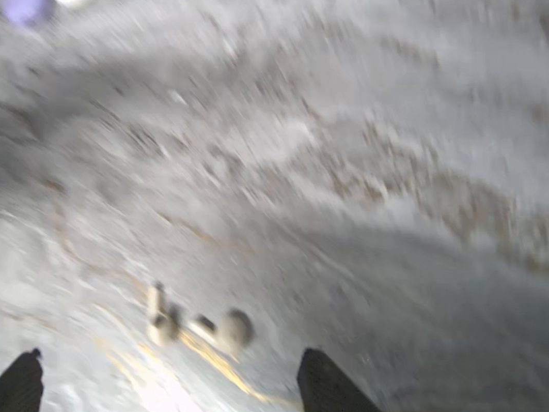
At what distance from the camera does the worktop at x=390, y=88 appear in meters?
Answer: about 0.211 m
Is the camera more than 0.11 m away from point x=428, y=16? Reply YES or NO.
Answer: YES
Point x=283, y=240 — depth in meters?
Answer: about 0.202 m
